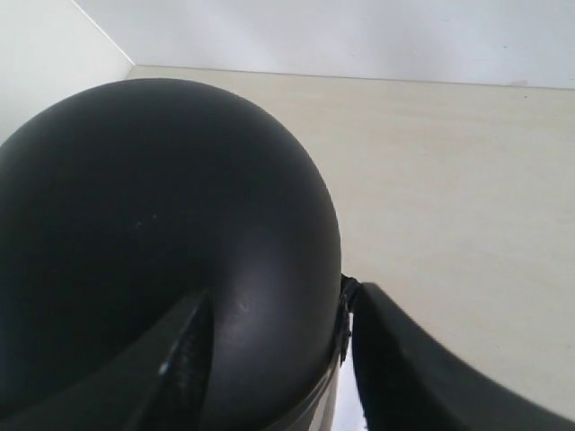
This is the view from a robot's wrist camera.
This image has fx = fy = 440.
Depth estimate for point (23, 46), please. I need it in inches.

Around 33.4 inches.

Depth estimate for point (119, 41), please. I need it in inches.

Around 40.3 inches.

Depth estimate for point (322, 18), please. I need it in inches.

Around 25.5 inches.

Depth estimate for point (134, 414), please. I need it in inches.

Around 2.4 inches.

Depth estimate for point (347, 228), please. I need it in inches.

Around 23.5 inches.

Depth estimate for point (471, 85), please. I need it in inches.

Around 24.8 inches.

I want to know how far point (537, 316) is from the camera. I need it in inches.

Estimated at 17.5 inches.

